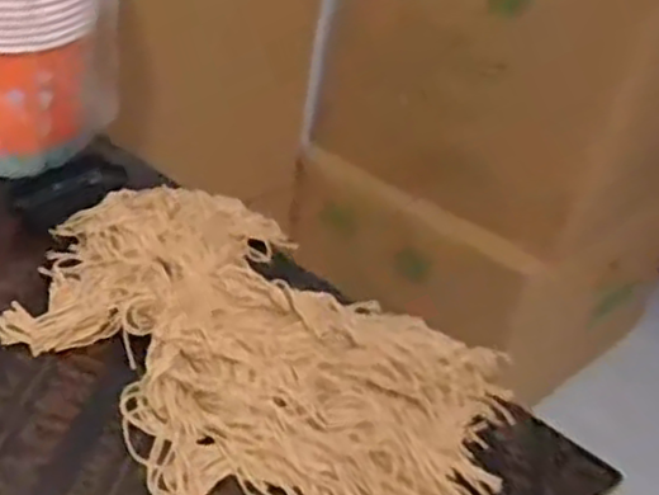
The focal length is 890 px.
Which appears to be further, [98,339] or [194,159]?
[194,159]

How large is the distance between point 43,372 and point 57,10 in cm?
30.6

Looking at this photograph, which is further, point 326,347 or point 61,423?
point 326,347

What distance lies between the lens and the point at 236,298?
0.629 metres

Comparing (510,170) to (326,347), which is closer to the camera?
(326,347)

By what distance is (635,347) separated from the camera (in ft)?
5.356

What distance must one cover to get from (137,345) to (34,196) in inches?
8.79

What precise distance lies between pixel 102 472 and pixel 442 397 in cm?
22.9

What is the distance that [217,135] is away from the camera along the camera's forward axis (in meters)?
2.157

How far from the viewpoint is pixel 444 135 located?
168.6cm

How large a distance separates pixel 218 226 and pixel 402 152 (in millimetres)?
1099

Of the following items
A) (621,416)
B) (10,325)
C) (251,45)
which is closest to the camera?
(10,325)

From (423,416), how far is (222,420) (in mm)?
130

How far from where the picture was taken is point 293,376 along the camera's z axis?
60.2 centimetres

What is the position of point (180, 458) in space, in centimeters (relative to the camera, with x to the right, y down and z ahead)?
(-9.1, 13.2, 55.0)

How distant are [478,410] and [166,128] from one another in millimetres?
1657

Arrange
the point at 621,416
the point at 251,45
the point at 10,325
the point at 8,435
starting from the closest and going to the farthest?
the point at 8,435, the point at 10,325, the point at 621,416, the point at 251,45

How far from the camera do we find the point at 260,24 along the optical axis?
6.389ft

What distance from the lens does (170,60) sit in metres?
2.088

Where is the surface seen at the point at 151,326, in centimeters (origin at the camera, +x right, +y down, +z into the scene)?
(-12.3, 5.6, 61.8)

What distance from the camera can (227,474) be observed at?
1.813ft

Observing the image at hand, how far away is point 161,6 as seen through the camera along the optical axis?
202.7 centimetres

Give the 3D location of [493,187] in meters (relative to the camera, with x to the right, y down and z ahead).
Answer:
(0.266, -0.102, 1.682)
